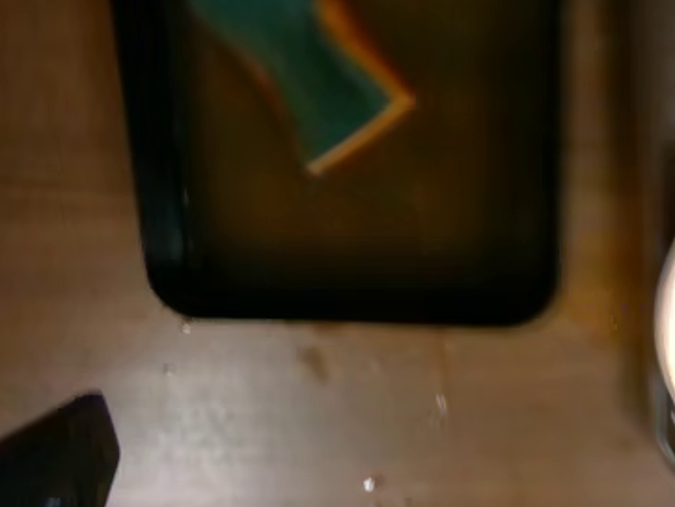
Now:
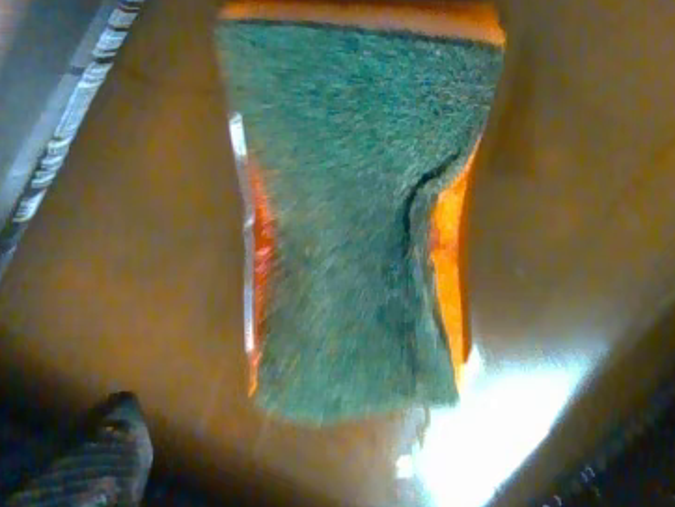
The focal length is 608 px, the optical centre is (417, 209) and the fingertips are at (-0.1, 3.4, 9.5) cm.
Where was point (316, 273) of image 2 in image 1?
[284, 78]
